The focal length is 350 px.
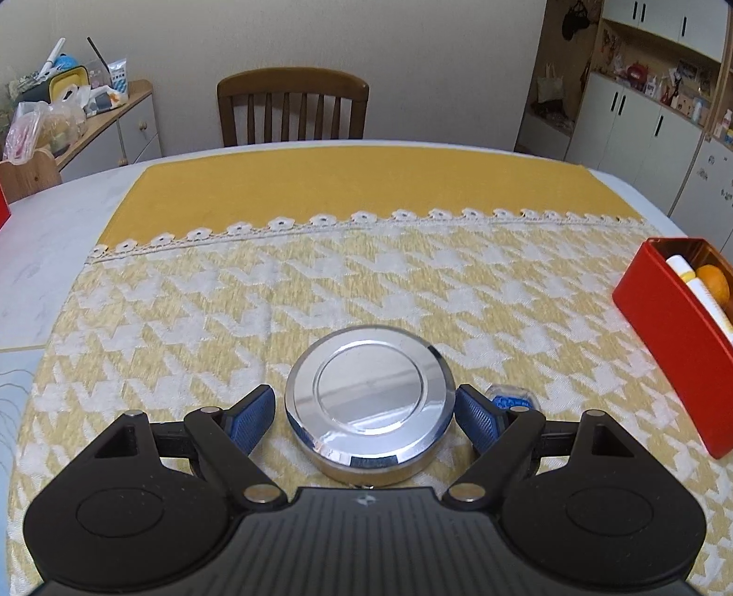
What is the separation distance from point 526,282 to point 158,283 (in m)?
0.28

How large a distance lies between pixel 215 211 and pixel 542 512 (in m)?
0.32

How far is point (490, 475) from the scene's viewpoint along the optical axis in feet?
0.21

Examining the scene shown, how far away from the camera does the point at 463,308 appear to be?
228mm

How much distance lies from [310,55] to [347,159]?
2.415 feet

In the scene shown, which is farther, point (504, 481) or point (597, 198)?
point (597, 198)

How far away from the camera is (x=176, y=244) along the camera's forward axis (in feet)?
0.83

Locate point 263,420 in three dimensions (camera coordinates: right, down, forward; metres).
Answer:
(-0.042, 0.049, 0.131)

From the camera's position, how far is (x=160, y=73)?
73.3 cm

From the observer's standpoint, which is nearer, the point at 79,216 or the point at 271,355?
the point at 271,355

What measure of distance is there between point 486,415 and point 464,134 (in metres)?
1.26

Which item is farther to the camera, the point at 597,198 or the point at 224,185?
the point at 597,198

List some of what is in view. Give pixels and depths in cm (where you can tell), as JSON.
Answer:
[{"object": "orange ball", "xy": [715, 280]}, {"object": "round silver tin", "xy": [369, 402], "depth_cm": 14.2}, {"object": "wooden chair", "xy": [292, 81], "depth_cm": 81.6}, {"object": "yellow-and-white cloth", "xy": [322, 285], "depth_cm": 23.2}, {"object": "red box", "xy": [673, 351]}, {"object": "counter", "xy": [38, 243]}]

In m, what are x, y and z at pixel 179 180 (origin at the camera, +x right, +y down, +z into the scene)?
(-0.207, -0.131, 0.332)

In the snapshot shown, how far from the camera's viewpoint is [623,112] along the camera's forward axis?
156.6 cm

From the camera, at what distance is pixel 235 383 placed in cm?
17.4

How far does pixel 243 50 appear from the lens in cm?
77.3

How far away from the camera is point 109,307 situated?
200 millimetres
